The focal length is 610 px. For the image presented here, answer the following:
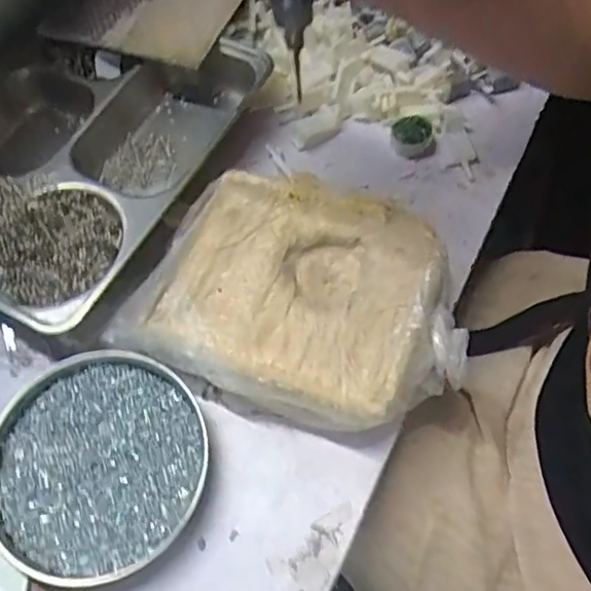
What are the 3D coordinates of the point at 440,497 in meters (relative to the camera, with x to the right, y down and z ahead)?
(0.099, 0.138, 0.417)

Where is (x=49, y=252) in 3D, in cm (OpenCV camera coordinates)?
(-17.4, -3.1, 43.4)

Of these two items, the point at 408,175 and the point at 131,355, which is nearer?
the point at 131,355

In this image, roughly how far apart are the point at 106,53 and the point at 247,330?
0.949ft

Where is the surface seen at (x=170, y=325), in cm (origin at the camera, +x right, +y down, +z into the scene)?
(-8.4, 2.0, 41.0)

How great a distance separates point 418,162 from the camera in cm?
49.5

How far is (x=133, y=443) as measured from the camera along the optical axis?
0.395 m

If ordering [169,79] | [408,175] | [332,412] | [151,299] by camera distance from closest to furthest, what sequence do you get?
[332,412], [151,299], [408,175], [169,79]

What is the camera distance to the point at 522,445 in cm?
41.8

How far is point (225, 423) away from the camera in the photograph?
40.4cm

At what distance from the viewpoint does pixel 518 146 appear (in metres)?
0.496

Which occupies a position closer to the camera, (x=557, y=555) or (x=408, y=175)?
(x=557, y=555)

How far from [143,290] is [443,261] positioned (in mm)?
206

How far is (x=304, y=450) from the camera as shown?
39.4 cm

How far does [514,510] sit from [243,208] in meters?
0.282

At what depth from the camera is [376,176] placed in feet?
1.623

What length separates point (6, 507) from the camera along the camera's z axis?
1.234 feet

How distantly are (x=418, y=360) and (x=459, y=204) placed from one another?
0.150 m

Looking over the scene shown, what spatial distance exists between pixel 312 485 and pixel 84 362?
17.0cm

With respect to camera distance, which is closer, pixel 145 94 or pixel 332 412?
pixel 332 412

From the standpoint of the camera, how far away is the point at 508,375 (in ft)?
1.523

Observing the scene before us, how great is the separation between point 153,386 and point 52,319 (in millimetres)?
79

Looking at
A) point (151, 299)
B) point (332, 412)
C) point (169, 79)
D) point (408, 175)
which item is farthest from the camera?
point (169, 79)
